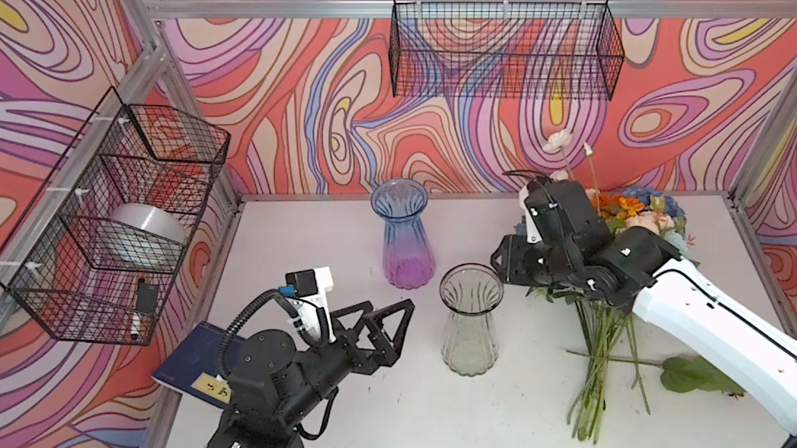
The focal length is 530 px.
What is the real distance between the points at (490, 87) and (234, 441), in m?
0.814
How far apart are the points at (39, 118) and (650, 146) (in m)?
1.091
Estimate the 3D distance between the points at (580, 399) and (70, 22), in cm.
97.2
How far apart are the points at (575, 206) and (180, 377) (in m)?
0.751
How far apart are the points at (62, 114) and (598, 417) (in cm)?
93.3
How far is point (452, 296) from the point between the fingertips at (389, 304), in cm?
14.9
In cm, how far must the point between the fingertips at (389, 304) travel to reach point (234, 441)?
25.1
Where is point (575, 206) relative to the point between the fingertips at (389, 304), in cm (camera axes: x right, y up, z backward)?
22.2, 12.2, 13.5
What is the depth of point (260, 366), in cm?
53.2
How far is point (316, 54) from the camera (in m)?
1.017
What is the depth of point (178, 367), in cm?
94.0
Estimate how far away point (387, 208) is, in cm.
96.5
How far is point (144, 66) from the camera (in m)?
0.916
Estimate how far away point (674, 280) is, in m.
0.521
